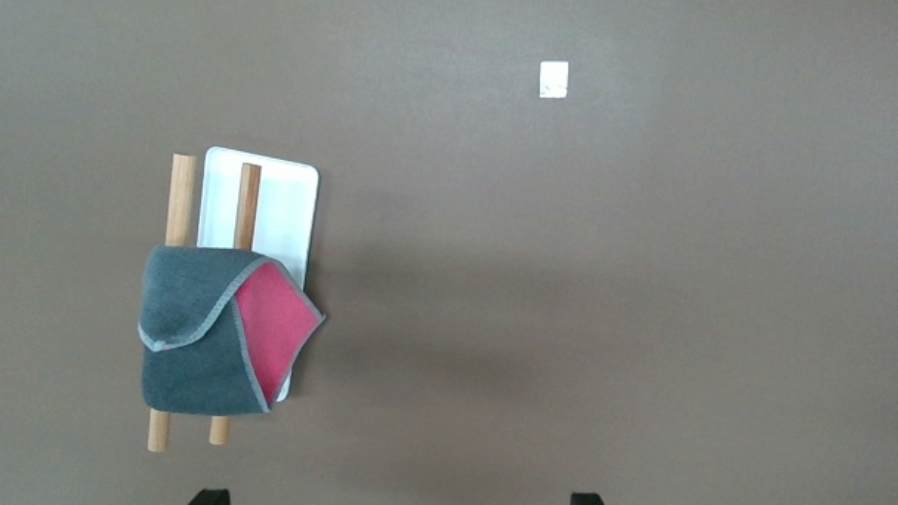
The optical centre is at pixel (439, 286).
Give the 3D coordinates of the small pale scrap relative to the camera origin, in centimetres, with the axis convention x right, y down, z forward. 10.3, -19.1, 50.9
